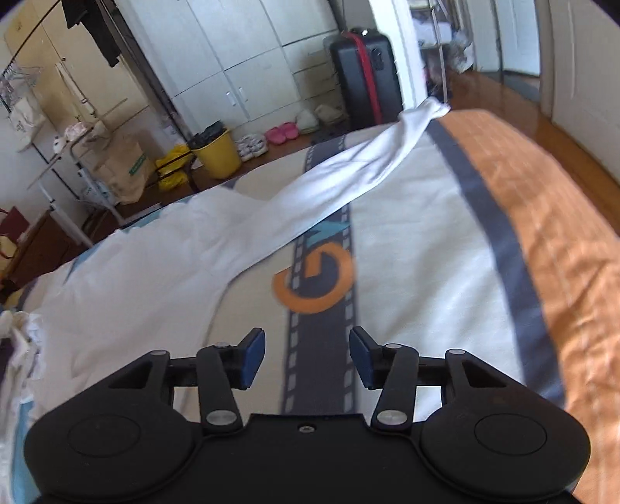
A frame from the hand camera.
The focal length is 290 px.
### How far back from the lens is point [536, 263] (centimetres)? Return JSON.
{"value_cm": 19.0}

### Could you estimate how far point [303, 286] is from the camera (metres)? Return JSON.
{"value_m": 0.256}

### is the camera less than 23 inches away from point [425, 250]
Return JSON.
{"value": true}

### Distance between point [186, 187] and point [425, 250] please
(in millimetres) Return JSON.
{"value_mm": 1697}

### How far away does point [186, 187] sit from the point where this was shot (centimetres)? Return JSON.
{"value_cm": 162.9}

